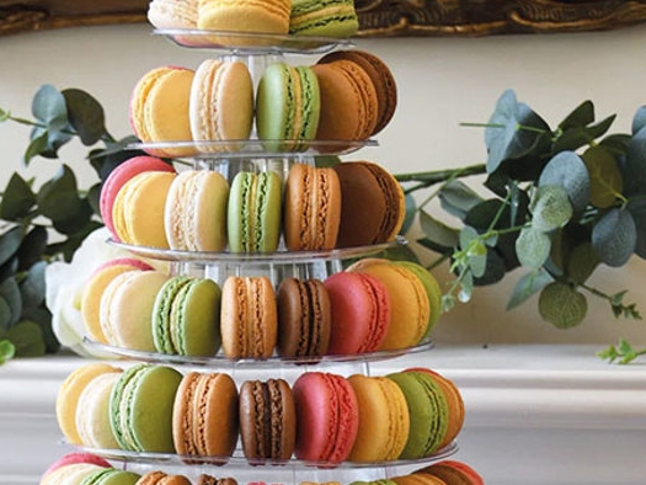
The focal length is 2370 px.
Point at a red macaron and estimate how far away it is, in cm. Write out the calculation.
Position in the image: (324, 417)
Endpoints: (324, 372), (325, 463)
Apparent span = sqrt((325 - 324)^2 + (463 - 372)^2) = 91 px
Actual span: about 4.5 cm
Depth = focal length * actual span / apparent span = 2370 * 4.5 / 91 = 117.2 cm
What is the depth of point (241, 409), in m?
1.156
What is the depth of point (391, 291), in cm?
119.4
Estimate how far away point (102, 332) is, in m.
1.209
